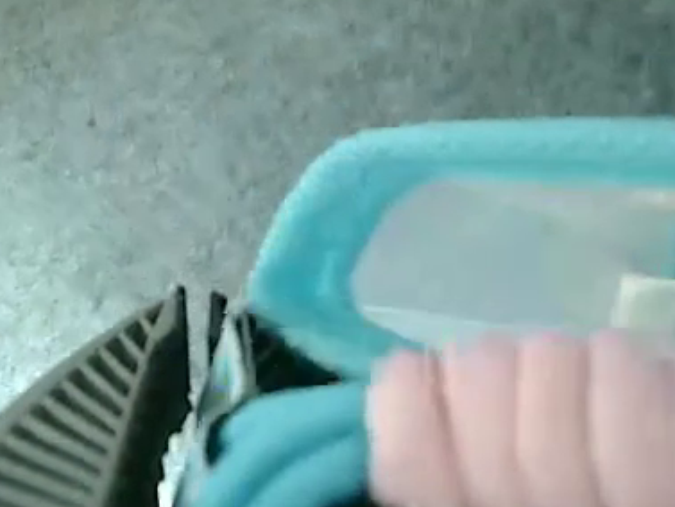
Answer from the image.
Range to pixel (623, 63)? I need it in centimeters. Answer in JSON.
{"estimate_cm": 27.6}
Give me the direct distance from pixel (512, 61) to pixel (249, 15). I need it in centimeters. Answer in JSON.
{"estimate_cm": 10.7}
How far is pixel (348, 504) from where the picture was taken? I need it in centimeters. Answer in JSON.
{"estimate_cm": 9.1}
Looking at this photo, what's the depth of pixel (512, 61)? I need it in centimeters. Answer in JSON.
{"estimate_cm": 28.9}
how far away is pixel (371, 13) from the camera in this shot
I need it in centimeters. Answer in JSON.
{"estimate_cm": 30.7}
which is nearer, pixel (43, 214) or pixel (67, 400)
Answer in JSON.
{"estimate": "pixel (67, 400)"}
